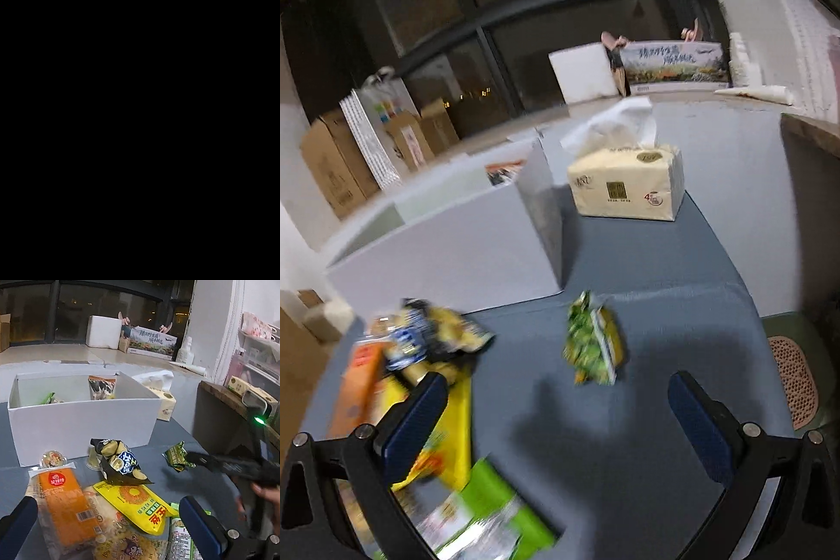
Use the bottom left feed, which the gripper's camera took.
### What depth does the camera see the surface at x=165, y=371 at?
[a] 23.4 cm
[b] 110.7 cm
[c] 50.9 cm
[c] 50.9 cm

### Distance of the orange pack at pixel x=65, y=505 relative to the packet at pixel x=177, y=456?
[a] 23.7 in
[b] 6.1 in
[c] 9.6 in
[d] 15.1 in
[c] 9.6 in

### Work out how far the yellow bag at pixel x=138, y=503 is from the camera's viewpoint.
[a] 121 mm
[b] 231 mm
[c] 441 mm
[b] 231 mm

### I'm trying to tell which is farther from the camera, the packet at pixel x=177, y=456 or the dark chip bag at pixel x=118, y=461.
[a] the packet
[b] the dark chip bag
[a] the packet

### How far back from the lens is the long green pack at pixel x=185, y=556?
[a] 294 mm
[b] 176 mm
[b] 176 mm

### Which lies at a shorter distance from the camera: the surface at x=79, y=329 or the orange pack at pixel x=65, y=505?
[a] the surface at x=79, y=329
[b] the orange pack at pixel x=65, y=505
[b] the orange pack at pixel x=65, y=505

